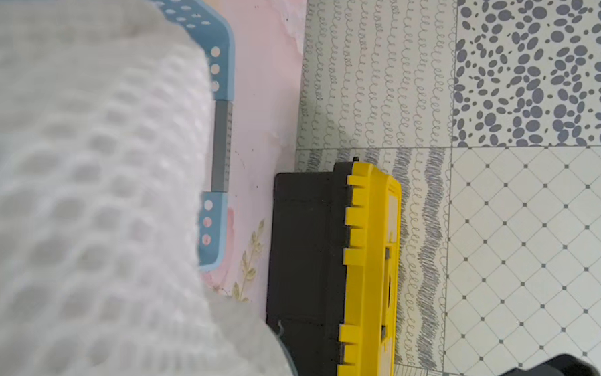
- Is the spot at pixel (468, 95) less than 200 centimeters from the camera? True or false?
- True
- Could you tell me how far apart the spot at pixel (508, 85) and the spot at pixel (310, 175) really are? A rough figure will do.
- 36 centimeters
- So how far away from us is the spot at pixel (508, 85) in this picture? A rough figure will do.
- 77 centimeters
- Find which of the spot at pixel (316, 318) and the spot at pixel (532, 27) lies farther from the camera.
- The spot at pixel (532, 27)
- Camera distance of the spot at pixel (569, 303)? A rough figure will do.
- 70 centimeters
